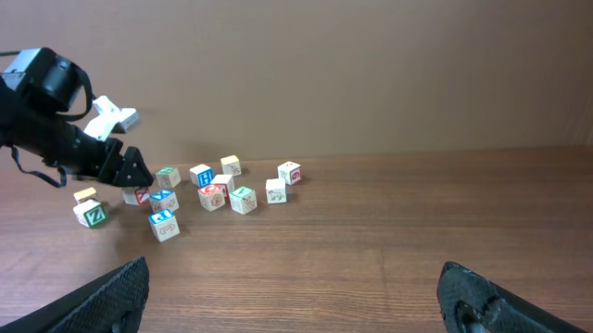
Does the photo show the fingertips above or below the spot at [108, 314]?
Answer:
Above.
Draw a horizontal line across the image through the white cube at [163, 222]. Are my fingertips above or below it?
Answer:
Below.
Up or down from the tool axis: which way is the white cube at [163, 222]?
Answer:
Down.
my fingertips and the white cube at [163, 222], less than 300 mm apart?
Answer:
No.
